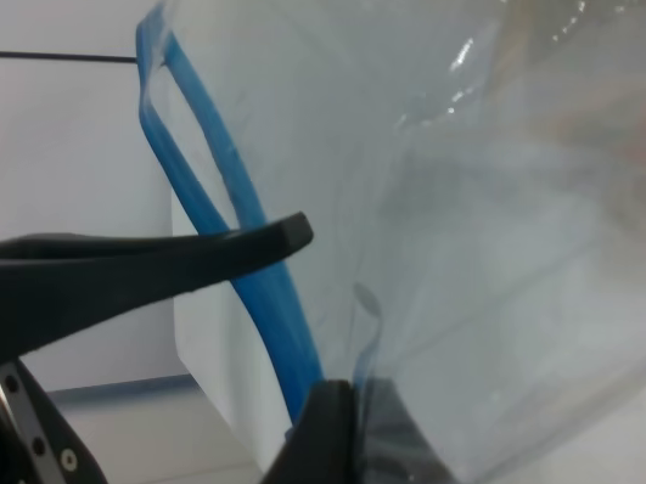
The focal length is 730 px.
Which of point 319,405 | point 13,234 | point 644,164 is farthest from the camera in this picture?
point 13,234

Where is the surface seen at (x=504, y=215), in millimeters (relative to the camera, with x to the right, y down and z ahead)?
(75, -11, 303)

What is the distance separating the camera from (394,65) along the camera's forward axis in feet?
1.230

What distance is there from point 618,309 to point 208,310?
0.472 m

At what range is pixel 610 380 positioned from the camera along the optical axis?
0.253 m

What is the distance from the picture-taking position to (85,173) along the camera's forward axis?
75.4 cm

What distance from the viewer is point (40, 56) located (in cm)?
71.9

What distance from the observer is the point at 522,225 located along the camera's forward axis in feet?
0.963

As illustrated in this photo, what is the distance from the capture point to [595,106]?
261 millimetres

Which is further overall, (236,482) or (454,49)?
(236,482)

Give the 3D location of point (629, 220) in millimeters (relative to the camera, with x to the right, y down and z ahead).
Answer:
(103, -7, 248)

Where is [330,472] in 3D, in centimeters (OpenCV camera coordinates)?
(0.1, 2.7, 8.8)

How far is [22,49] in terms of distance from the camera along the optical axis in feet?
2.337

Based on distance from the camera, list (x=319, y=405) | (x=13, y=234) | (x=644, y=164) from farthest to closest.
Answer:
(x=13, y=234)
(x=644, y=164)
(x=319, y=405)

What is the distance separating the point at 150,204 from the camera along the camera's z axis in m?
0.787

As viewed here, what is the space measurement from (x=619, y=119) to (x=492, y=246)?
78 millimetres

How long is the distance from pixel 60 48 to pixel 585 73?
0.593 m

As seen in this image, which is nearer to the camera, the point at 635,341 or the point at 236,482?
the point at 635,341

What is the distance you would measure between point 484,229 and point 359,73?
0.446 ft

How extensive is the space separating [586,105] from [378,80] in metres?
0.144

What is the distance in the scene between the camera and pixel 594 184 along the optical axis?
261 mm

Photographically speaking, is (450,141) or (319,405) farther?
(450,141)
